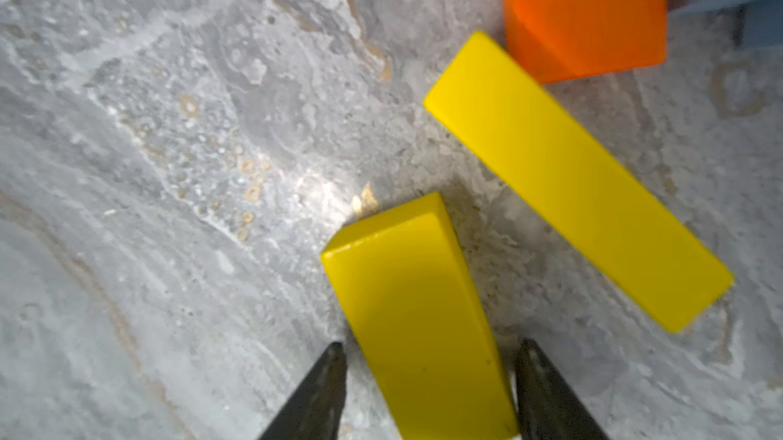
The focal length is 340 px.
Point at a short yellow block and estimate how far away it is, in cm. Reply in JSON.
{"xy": [420, 318], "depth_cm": 8.0}
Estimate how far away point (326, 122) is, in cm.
8.7
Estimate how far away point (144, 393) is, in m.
0.108
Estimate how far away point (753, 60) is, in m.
0.078
